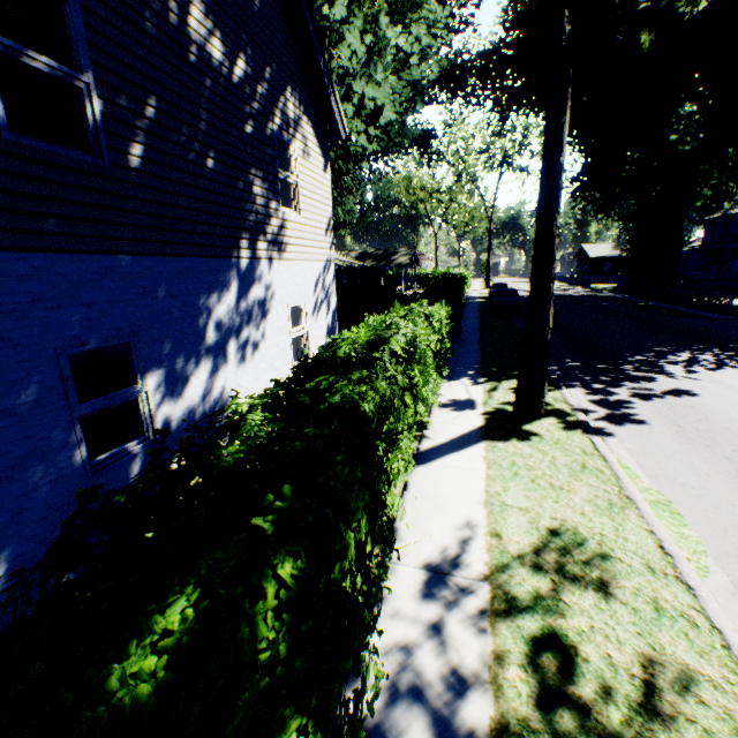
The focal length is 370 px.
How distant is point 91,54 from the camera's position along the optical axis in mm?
4016

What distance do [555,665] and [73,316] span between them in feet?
18.5

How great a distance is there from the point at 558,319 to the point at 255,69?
21.1 m

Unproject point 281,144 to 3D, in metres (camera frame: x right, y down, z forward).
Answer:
(-2.46, -6.34, 10.43)

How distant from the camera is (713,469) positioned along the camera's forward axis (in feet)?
19.7

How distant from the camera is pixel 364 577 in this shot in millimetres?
3271

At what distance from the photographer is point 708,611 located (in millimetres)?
3451

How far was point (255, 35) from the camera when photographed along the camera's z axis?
6.80 meters

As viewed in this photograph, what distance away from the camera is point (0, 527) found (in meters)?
3.44

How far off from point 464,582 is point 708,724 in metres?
1.89

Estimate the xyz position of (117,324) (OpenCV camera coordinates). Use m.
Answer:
(-3.04, -0.54, 4.45)

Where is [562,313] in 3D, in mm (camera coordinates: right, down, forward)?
(13519, -3915, 25828)

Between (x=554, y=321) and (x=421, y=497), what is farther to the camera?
(x=554, y=321)

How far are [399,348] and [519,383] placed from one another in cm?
325

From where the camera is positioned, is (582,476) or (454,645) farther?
(582,476)

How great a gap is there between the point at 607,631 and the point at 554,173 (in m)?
6.91

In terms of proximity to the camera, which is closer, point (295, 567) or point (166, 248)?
point (295, 567)

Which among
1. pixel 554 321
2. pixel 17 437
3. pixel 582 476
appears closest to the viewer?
pixel 17 437

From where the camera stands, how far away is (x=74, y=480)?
406 cm

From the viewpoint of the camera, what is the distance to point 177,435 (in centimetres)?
545

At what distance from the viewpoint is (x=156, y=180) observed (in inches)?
192

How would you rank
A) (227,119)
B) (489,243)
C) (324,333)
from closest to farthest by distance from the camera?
(227,119), (324,333), (489,243)

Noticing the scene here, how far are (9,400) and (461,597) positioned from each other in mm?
4726
